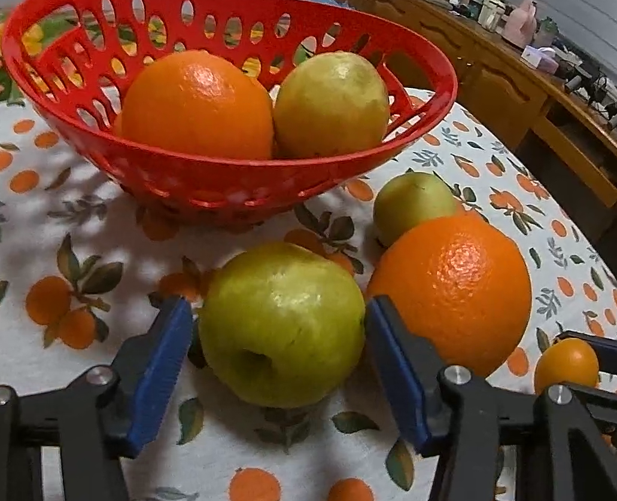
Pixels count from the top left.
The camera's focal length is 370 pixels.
Seen from the camera, which is farther off, pixel 449,413 or pixel 270,238? Reply in plain English.
Between pixel 449,413 and pixel 270,238, the one lying at greater depth is pixel 270,238.

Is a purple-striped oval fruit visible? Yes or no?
No

is there a small green fruit here
Yes or no?
Yes

Assess if the red basket at 224,182 is at a larger distance from the camera than pixel 225,57. Yes or no?
No

the depth at the wooden sideboard, in cm? No need to be exact. Reply in plain English.
The camera is separated from the wooden sideboard by 106 cm.

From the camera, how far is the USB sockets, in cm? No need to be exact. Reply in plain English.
The camera can't see the USB sockets from here.

Need to know the nearer one: pixel 587,205 or pixel 330,259. Reply in plain English.
Comparing pixel 587,205 with pixel 330,259, the nearer to the camera is pixel 330,259.

